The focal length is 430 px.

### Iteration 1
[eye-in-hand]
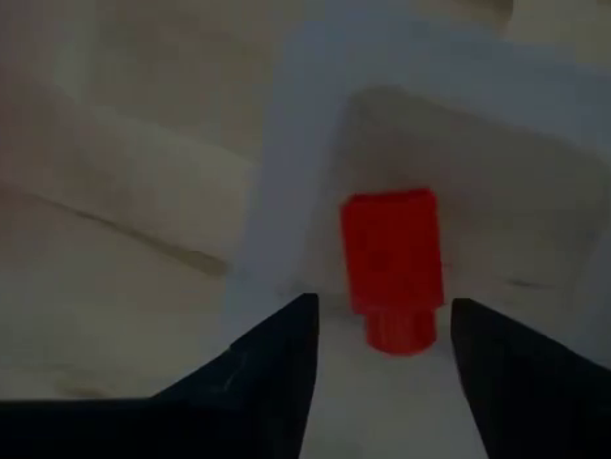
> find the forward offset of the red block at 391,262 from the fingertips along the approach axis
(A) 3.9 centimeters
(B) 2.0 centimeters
(A)

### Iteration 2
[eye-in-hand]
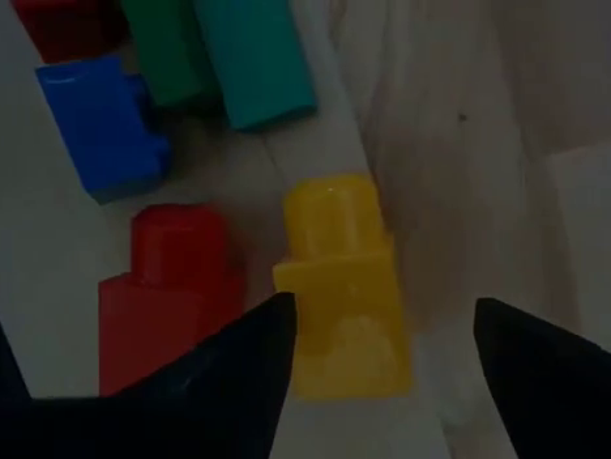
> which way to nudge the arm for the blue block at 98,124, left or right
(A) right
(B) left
(B)
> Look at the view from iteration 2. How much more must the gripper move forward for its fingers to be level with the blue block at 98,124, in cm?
1.2 centimeters

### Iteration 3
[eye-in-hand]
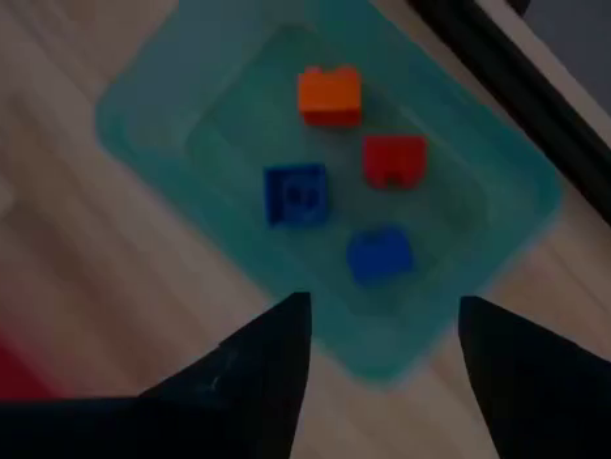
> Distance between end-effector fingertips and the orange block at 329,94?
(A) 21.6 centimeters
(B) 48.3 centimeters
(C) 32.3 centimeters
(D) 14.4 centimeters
(D)
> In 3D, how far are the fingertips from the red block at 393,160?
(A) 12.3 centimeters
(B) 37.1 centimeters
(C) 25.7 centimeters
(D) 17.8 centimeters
(A)

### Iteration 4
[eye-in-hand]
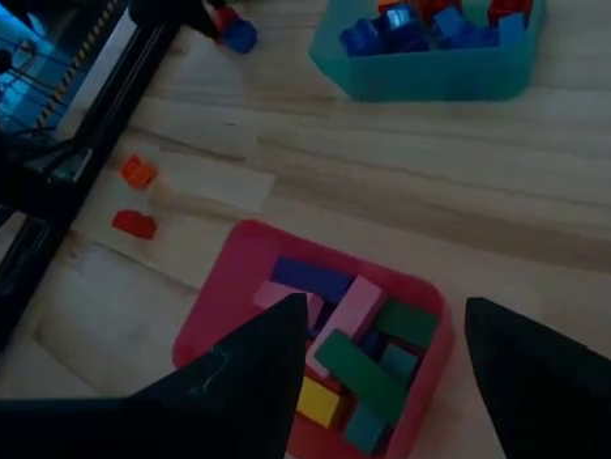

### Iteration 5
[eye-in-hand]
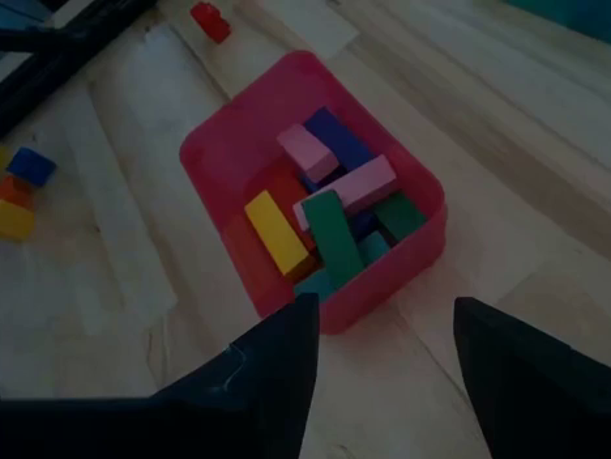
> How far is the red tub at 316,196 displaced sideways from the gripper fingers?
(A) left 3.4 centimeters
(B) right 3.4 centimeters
(A)
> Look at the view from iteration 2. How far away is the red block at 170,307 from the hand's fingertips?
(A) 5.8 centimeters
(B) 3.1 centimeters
(A)
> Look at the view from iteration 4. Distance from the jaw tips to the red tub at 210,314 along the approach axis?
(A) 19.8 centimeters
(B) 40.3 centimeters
(A)
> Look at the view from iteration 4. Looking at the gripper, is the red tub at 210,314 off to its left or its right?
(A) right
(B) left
(B)
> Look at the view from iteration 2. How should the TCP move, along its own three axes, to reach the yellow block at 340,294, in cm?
left 1.3 centimeters; up 0.6 centimeters; back 0.2 centimeters
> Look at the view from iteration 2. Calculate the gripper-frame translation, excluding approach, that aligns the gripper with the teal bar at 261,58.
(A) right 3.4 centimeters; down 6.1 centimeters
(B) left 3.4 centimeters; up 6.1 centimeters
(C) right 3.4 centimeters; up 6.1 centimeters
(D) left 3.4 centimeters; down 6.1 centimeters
(B)
